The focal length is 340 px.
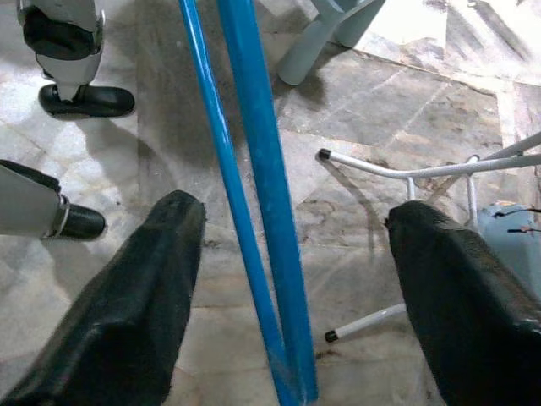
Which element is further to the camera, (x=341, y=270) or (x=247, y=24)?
(x=341, y=270)

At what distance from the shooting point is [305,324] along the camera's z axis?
8.7 cm

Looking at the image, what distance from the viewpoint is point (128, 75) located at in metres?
0.796

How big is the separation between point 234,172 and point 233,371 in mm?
780

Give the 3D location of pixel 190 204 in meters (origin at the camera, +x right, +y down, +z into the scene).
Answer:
(-0.021, 0.002, 0.094)

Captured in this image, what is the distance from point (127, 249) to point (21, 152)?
79.7 cm

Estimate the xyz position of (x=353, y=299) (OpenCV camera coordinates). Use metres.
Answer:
(0.223, 0.268, 0.901)

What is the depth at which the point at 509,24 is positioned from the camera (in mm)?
1272

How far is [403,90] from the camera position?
1.056 meters

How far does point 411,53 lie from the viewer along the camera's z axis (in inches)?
42.89

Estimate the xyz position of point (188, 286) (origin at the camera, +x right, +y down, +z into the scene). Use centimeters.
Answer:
(-1.9, 2.2, 8.4)

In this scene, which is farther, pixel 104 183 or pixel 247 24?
pixel 104 183

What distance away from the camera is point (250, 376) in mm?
802

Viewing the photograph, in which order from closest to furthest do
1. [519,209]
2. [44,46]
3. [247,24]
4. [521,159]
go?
[247,24]
[44,46]
[521,159]
[519,209]

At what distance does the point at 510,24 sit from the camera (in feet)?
4.186

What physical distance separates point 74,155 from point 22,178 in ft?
1.243

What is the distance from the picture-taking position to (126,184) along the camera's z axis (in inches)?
29.92

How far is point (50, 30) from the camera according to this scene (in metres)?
0.401

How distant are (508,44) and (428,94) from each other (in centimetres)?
45.9

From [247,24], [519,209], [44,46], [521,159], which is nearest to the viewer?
[247,24]

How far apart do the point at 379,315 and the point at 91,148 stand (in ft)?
2.513

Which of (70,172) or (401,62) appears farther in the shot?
(401,62)

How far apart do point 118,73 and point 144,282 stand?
2.779ft
